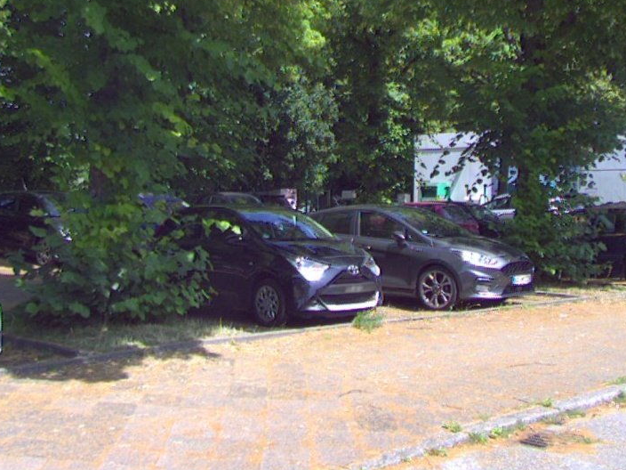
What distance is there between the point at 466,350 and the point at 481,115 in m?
6.73

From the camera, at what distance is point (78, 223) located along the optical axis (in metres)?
8.05

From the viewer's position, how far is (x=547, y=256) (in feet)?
48.9

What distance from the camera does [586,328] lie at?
1056 cm

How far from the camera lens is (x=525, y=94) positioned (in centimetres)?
1479

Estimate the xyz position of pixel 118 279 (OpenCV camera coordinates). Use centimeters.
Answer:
(-186, 40, 828)

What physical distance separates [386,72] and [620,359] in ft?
75.1

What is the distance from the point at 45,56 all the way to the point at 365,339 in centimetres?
406

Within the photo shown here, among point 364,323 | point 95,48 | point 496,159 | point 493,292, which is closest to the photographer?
point 95,48

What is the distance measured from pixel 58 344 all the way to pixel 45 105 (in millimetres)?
2136

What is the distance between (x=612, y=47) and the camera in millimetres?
13826

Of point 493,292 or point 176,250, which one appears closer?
point 176,250

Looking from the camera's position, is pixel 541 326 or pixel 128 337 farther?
pixel 541 326

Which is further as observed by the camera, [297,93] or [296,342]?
[297,93]

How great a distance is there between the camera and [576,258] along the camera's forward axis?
49.0 ft

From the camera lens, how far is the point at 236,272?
10.8m

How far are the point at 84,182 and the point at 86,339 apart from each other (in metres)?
1.82

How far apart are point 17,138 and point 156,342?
2.77 metres

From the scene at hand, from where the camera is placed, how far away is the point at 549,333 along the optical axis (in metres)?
10.1

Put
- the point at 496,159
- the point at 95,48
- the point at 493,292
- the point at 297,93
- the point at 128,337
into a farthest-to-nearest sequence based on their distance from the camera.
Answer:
1. the point at 297,93
2. the point at 496,159
3. the point at 493,292
4. the point at 95,48
5. the point at 128,337

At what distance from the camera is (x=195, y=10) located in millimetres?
8641

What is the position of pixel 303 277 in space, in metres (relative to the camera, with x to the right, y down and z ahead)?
(-0.13, 0.46, 10.27)

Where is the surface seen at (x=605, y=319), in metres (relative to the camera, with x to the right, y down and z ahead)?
(3.60, 0.99, 11.46)
